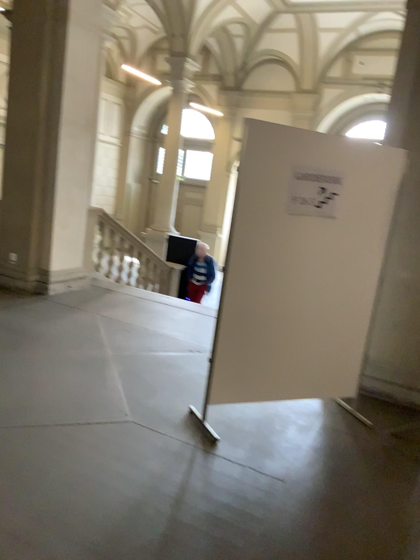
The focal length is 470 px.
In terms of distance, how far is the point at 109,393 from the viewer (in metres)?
3.30

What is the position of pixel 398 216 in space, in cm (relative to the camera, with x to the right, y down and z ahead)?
(147, -49, 367)

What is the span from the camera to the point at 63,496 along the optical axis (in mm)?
2207

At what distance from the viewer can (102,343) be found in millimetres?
4285

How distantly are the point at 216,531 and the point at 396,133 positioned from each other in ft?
10.6

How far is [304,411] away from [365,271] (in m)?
1.11

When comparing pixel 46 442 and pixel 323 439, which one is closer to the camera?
pixel 46 442

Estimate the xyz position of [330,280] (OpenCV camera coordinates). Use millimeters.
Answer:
(808, 11, 3164)

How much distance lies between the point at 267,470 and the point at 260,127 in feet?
6.52

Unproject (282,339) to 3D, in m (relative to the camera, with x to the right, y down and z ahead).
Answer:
(0.48, 0.41, 3.13)

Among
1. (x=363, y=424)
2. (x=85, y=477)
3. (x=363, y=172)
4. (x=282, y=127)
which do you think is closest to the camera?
(x=85, y=477)

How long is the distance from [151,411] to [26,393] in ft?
2.78

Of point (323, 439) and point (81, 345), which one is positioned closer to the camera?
point (323, 439)

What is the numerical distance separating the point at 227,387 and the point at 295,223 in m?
1.15

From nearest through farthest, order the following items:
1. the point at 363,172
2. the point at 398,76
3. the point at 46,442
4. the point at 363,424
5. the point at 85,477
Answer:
the point at 85,477
the point at 46,442
the point at 363,172
the point at 363,424
the point at 398,76

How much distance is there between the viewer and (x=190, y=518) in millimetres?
2180

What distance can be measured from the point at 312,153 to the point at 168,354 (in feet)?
7.36

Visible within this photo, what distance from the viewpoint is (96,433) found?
2.78 metres

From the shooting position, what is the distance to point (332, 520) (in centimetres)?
229

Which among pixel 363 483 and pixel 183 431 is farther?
pixel 183 431

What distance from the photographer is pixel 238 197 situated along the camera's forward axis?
2816 millimetres

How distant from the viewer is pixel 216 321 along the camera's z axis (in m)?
2.91

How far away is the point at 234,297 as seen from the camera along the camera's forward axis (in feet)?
9.55
